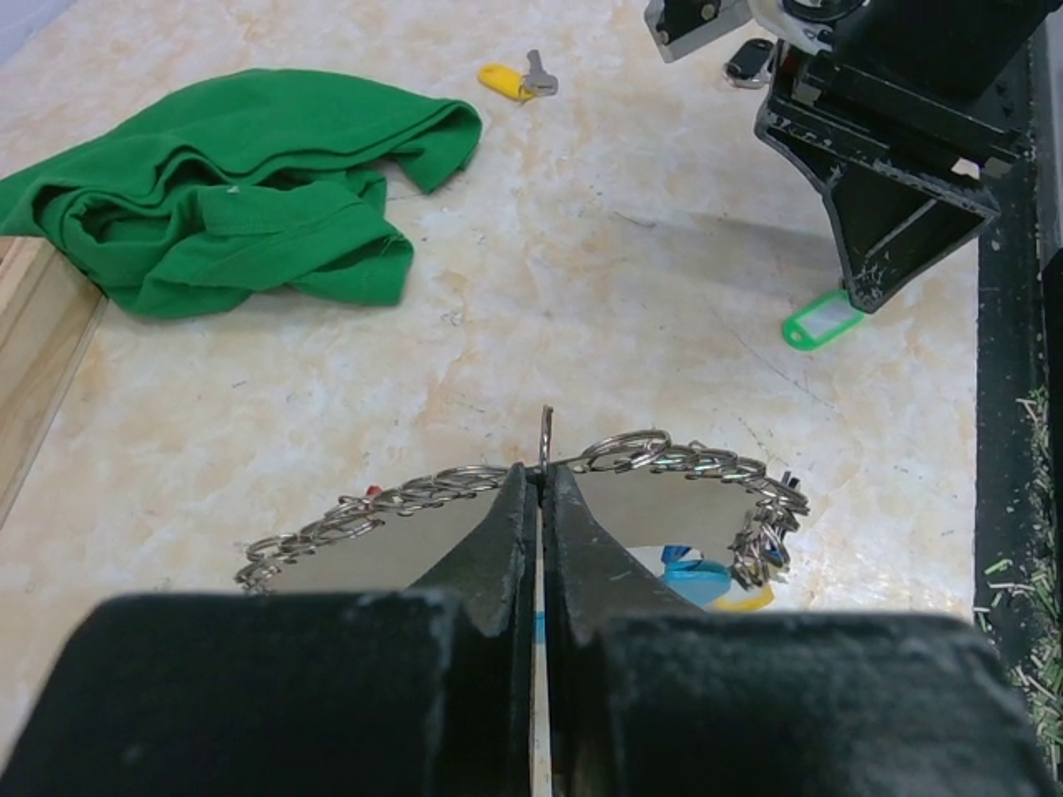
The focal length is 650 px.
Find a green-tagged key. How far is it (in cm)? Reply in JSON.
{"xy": [821, 322], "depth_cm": 33.9}
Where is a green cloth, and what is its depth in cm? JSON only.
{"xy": [238, 190], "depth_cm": 31.4}
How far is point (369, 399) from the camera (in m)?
0.333
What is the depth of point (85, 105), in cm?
46.9
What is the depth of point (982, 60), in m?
0.231
